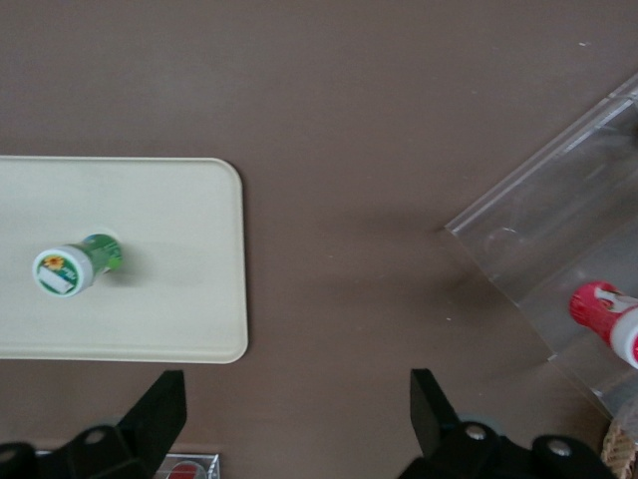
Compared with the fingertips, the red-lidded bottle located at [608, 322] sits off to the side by twenty-six centimetres to the right.
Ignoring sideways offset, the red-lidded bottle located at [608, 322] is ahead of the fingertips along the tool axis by eighteen centimetres.
